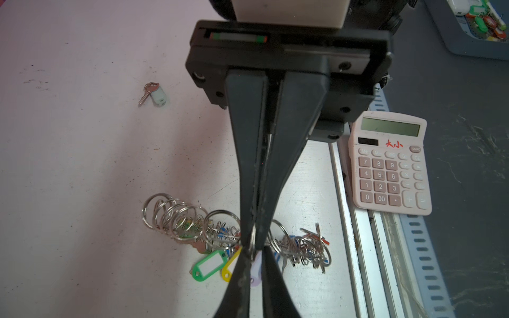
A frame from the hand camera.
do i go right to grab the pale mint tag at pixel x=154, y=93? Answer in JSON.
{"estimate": false}
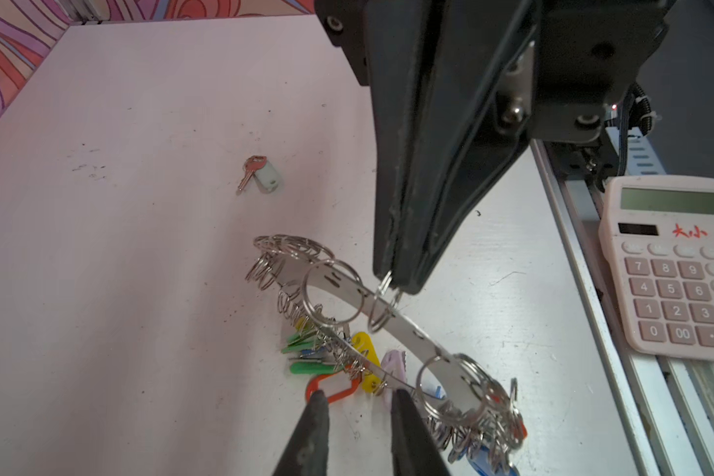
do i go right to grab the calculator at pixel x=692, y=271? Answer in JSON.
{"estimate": true}
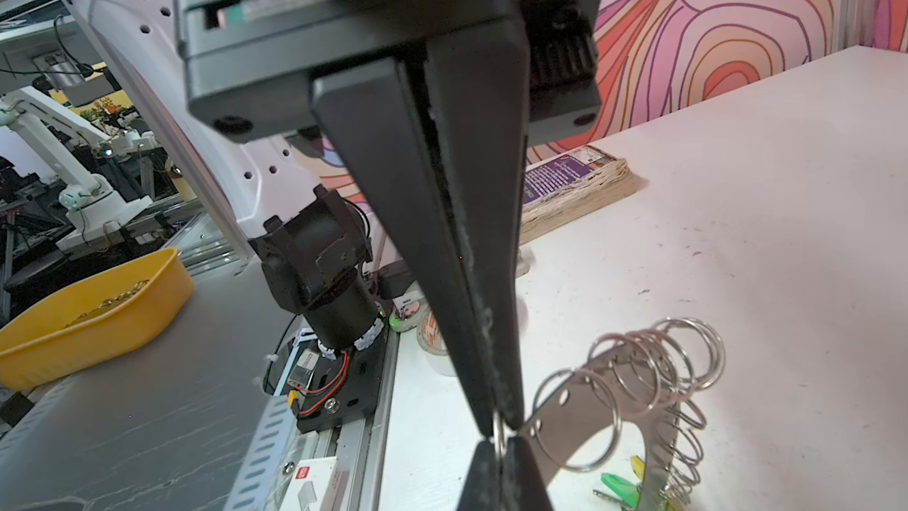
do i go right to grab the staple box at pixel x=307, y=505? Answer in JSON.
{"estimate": false}
